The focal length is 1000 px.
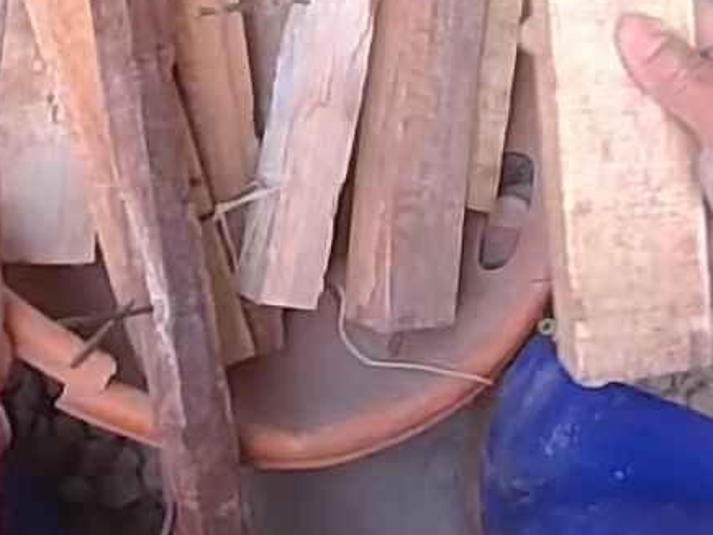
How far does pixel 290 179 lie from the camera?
54.7cm

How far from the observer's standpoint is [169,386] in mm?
519

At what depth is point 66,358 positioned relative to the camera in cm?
53.7

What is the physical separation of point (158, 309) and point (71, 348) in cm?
5.8

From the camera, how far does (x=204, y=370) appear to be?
1.688ft

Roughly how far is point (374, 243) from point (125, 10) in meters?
0.184

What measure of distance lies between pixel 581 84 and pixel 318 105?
0.199m

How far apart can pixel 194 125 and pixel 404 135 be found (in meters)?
0.117

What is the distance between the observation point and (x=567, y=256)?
0.389m

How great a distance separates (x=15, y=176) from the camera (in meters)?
0.588

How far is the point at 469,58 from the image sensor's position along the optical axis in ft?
1.949

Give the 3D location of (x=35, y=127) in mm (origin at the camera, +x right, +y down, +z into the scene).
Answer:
(-180, -81, 589)

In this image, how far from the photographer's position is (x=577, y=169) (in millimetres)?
384

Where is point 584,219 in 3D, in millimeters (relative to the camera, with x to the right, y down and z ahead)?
(90, -19, 386)

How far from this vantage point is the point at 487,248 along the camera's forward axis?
666 mm

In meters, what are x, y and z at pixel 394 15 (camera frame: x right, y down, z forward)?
(0.022, -0.145, 0.569)

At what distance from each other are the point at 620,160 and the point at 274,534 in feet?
1.476

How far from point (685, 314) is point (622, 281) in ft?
0.098
